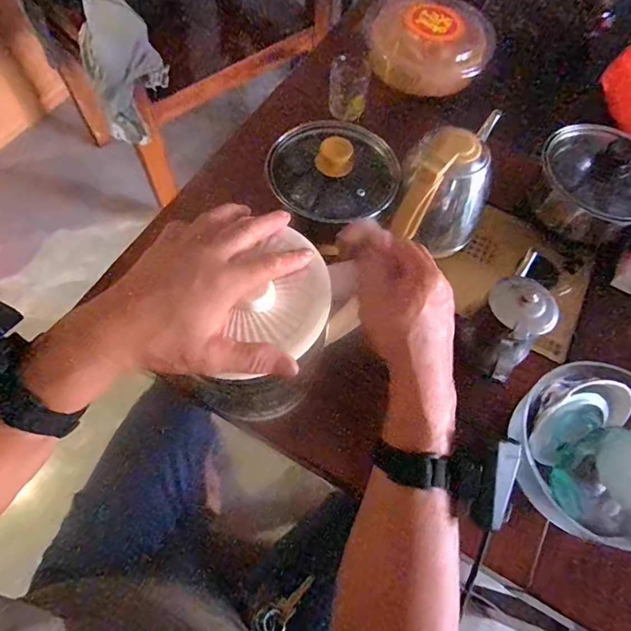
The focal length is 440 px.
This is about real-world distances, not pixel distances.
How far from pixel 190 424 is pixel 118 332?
0.407 m

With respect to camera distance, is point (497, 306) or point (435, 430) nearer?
point (435, 430)

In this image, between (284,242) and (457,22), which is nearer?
(284,242)

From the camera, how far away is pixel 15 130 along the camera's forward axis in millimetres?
1533

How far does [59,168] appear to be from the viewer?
1568 millimetres

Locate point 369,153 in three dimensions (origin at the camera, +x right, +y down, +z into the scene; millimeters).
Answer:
(64, -193, 526)

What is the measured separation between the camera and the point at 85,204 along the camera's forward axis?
5.314 ft

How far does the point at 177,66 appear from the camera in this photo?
4.940ft

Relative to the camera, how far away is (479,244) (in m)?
0.635

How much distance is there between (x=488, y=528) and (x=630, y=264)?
0.405m

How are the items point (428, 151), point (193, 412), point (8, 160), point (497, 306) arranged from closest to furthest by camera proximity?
point (497, 306) → point (428, 151) → point (193, 412) → point (8, 160)

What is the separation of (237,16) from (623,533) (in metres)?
1.744

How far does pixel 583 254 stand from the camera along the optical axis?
577 millimetres

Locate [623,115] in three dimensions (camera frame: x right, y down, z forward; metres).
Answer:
(0.490, -0.317, 0.702)

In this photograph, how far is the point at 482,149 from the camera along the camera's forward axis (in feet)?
1.631

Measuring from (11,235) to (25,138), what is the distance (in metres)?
0.343

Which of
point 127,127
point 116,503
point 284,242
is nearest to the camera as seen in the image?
point 284,242

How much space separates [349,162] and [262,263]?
0.793ft

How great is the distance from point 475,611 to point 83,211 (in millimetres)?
1720

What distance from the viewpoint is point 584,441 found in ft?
1.468

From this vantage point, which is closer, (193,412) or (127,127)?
(193,412)

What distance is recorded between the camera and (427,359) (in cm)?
36.4

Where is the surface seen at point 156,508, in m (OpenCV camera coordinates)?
(-0.223, 0.271, 0.615)
